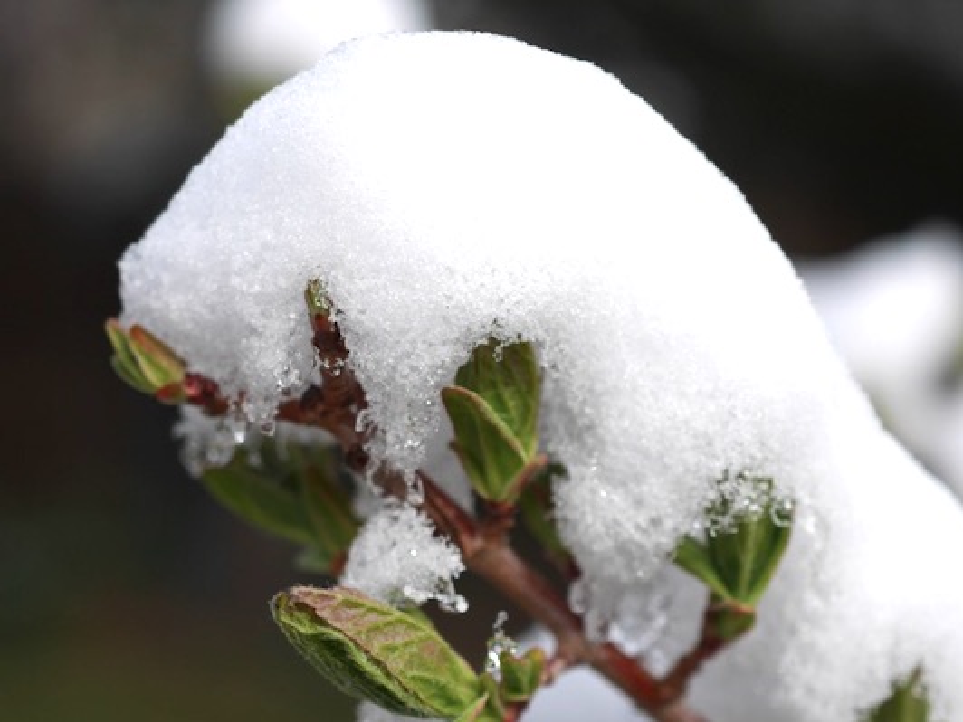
(1) Judging by the image, how wide do you think the leaf pair at 404,666 is (centimetres)? Just the number.
Solution: 0.9
(2) Say the depth of the red branch at 576,643. Answer in centimetres. Just the number.
Solution: 22.6
(3) how big is the leaf pair at 404,666 lengthwise
Answer in centimetres. Just the number.
Solution: 2.4
